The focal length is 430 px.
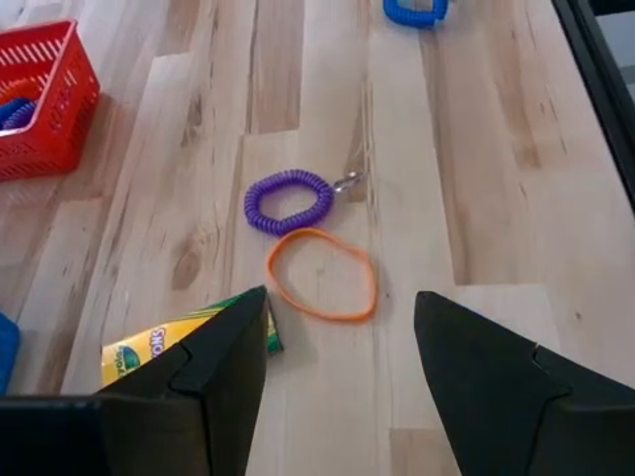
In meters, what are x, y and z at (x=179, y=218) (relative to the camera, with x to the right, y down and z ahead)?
(-0.091, -0.013, 0.279)

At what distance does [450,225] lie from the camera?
244mm

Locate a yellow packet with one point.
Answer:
[160, 347]

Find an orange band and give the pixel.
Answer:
(322, 273)

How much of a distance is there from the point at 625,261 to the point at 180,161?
0.274m

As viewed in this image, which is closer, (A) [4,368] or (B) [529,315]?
(B) [529,315]

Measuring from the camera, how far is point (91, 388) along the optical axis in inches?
9.19

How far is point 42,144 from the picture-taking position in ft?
0.923

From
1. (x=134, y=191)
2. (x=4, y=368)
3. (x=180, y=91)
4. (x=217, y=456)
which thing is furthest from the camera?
(x=180, y=91)

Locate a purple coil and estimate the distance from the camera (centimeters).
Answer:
(289, 202), 27.0 centimeters

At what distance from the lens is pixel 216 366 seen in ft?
0.219

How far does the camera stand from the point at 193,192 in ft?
0.944

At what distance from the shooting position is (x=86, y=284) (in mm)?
266

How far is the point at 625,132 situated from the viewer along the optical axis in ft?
0.830

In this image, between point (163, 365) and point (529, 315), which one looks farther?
point (529, 315)

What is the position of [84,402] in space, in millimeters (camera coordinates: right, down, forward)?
(-20, 14, 35)

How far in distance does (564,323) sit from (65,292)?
0.286 meters

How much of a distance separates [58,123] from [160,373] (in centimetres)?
29.5

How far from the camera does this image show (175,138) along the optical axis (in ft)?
1.033

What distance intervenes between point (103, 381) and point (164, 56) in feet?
0.901
